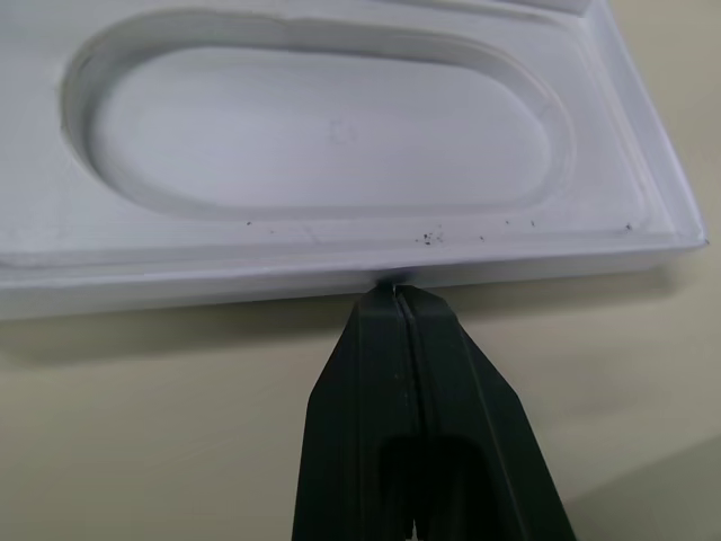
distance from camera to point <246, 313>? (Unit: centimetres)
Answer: It's roughly 8.6 cm from the lens.
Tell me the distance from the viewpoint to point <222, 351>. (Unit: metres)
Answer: The camera is 0.083 m from point <222, 351>.
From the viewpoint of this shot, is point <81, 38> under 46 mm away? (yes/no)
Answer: no
